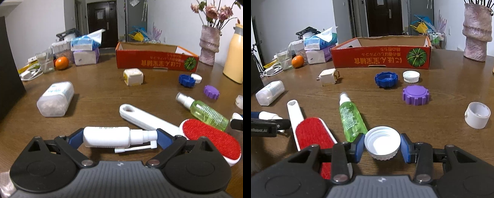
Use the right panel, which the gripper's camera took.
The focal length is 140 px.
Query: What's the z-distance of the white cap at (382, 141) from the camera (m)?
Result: 0.132m
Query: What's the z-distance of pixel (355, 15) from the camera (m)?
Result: 3.582m
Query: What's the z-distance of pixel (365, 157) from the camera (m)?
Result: 0.176m
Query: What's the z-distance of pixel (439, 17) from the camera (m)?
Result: 1.919m
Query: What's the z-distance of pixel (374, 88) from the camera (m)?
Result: 0.329m
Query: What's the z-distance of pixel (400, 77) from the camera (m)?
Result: 0.364m
